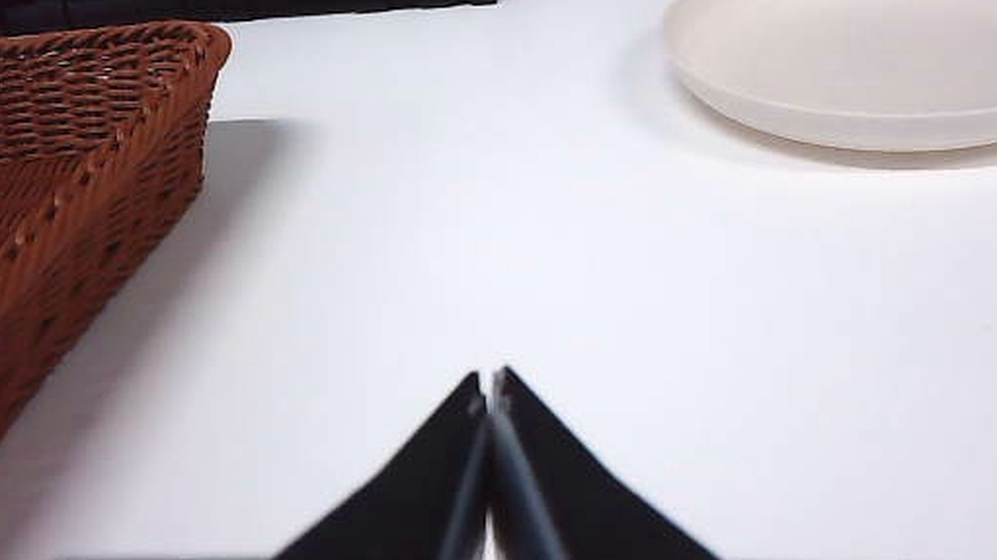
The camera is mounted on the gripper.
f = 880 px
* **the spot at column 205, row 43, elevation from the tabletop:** 2.6 in
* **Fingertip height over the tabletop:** 4.2 in
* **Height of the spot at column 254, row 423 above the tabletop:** 0.0 in
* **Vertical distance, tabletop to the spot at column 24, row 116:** 1.4 in
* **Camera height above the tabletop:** 7.8 in
